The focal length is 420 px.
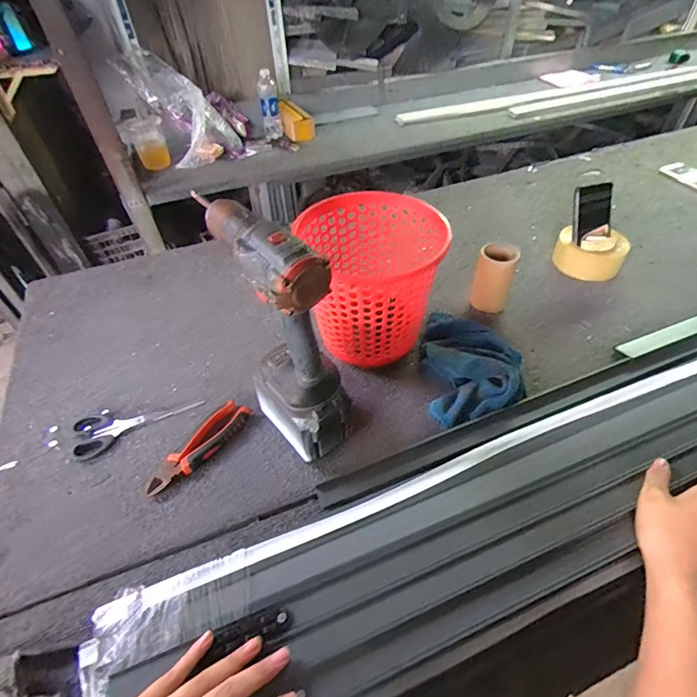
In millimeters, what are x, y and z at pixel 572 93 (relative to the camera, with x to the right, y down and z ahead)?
(889, -1010, 1681)

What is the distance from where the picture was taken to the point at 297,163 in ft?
4.553

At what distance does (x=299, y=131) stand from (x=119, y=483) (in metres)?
1.271

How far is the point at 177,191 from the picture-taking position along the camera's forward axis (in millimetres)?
1289

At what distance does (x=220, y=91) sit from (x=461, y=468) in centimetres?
152.4

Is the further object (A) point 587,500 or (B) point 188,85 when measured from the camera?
(B) point 188,85

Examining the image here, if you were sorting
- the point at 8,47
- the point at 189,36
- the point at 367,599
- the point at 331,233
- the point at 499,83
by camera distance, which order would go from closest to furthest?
the point at 367,599
the point at 331,233
the point at 8,47
the point at 189,36
the point at 499,83

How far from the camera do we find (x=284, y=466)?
0.527 metres

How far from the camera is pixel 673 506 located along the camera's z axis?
390mm

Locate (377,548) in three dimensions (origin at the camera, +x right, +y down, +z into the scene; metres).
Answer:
(0.027, 0.192, 0.407)

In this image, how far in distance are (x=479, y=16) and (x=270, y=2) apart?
826mm

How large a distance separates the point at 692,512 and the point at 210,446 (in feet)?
1.670

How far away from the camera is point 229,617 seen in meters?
0.372

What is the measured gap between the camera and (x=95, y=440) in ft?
1.822

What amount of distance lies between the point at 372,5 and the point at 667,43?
146.5 centimetres

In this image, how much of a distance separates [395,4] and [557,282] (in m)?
1.306

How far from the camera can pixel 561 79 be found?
5.785 feet

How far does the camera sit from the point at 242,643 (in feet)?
1.135

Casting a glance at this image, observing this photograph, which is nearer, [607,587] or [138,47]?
[607,587]

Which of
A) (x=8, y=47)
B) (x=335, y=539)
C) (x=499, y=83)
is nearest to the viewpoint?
(x=335, y=539)

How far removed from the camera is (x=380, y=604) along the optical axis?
37.0cm

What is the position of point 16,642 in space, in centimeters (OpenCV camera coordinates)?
(-31.9, 28.2, 40.7)

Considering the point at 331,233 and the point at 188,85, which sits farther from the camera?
the point at 188,85
